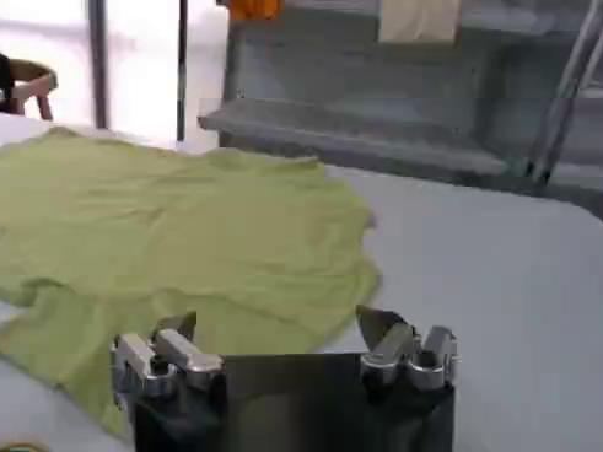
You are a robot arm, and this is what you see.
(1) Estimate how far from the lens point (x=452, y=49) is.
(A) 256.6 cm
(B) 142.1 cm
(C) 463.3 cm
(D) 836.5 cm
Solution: (B)
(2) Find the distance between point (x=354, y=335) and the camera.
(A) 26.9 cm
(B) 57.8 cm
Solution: (A)
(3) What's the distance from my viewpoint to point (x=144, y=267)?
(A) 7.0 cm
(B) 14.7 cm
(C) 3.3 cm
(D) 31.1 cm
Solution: (D)
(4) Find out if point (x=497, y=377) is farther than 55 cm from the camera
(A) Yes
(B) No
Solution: (B)
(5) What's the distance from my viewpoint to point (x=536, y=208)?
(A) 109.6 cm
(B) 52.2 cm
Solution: (B)
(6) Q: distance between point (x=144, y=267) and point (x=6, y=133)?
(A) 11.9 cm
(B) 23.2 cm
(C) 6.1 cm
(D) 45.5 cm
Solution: (D)
